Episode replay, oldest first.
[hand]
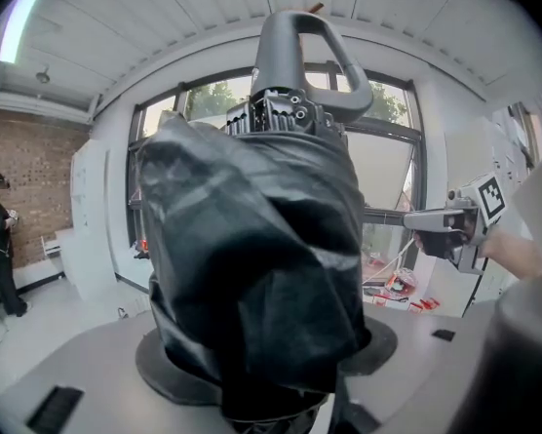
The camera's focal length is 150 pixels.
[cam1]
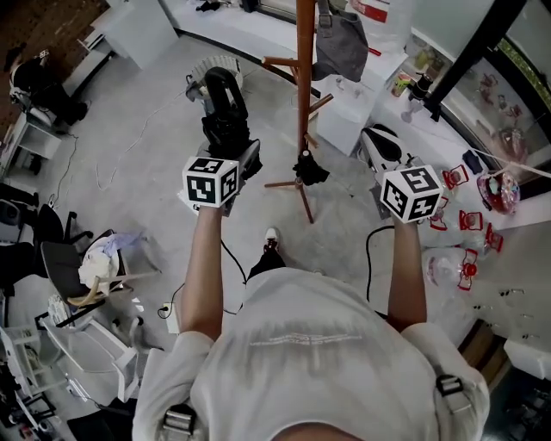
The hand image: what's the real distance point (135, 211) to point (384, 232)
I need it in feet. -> Close to 10.3 feet.
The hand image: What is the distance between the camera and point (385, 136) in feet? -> It's about 3.5 feet away.
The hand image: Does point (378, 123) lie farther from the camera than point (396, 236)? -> No.
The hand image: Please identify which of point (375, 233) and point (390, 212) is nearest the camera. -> Point (390, 212) is nearer.
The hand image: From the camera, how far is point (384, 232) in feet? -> It's about 4.2 feet away.
